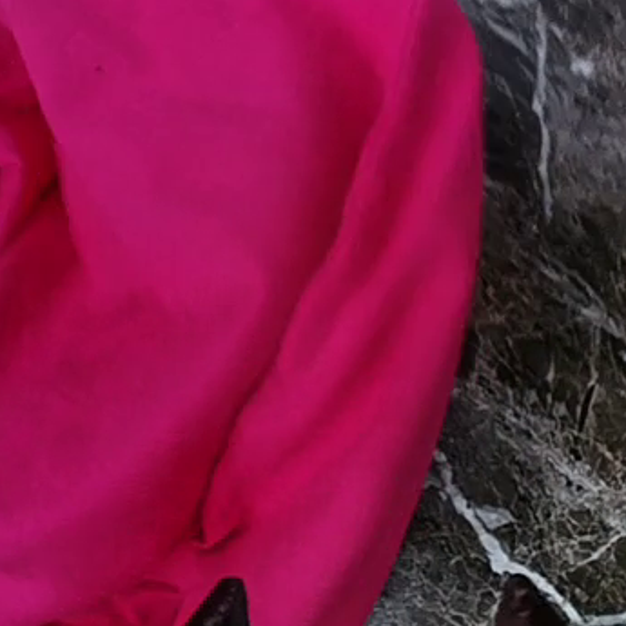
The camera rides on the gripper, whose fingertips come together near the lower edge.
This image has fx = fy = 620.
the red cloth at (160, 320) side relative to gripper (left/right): Left
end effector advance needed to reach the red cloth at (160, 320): 0.101 meters
